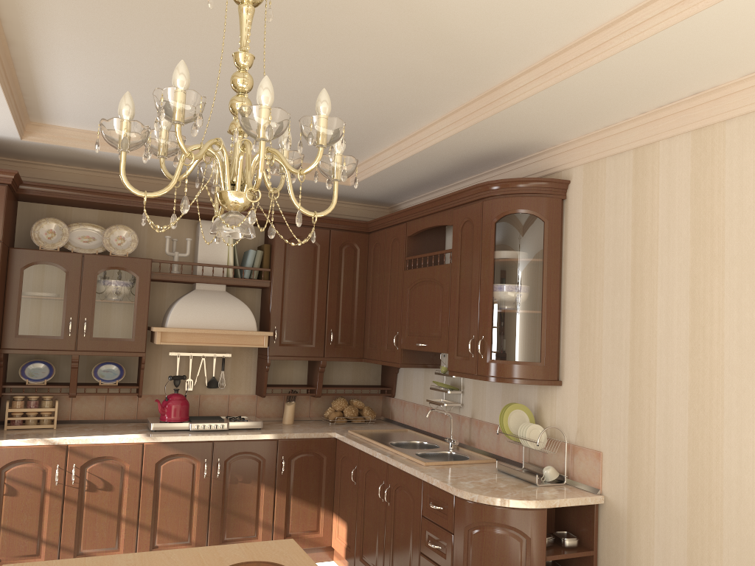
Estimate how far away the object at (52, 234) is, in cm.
405.8
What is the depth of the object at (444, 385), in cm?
408.8
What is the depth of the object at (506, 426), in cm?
333.1
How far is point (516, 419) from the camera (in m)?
3.291
